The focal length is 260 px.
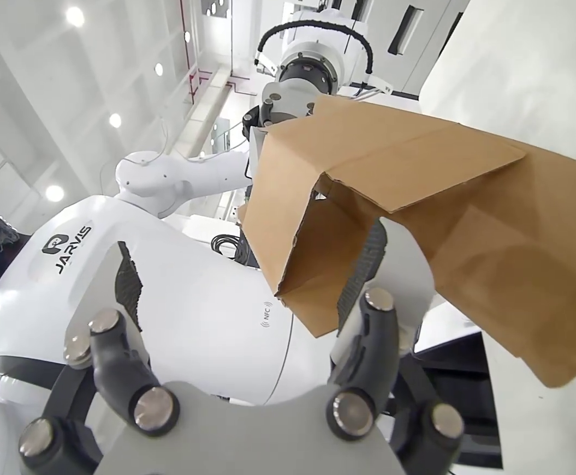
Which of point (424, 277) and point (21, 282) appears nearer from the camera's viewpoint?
point (424, 277)

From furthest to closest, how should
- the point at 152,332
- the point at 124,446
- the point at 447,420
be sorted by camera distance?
1. the point at 152,332
2. the point at 447,420
3. the point at 124,446

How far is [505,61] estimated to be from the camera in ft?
1.149

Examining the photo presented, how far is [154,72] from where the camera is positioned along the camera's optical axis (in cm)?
472.0

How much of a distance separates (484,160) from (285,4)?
6.474 m

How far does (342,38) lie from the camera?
284mm

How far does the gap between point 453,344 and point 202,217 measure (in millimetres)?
4314

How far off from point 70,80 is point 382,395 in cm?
502.3

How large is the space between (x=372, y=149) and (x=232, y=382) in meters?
0.340

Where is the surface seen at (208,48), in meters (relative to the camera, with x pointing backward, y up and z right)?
(-5.468, 4.160, -1.776)

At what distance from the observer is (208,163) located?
50.9 cm

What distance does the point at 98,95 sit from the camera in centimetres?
374.9

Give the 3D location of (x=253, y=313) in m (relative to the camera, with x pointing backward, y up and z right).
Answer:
(-0.367, -0.109, -0.052)

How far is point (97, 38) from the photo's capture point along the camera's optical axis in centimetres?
349.9

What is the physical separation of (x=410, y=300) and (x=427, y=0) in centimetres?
87.4

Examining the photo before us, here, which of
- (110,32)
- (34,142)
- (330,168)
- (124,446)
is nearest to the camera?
(124,446)

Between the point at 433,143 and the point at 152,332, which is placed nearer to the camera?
the point at 433,143

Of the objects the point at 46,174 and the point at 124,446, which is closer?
the point at 124,446

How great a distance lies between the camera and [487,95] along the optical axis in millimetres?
377

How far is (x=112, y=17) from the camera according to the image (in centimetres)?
363.9

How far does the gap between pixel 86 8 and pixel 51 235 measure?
16.825 feet

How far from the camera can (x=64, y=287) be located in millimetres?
273

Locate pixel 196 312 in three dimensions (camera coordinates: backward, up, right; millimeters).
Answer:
(-341, -102, -125)
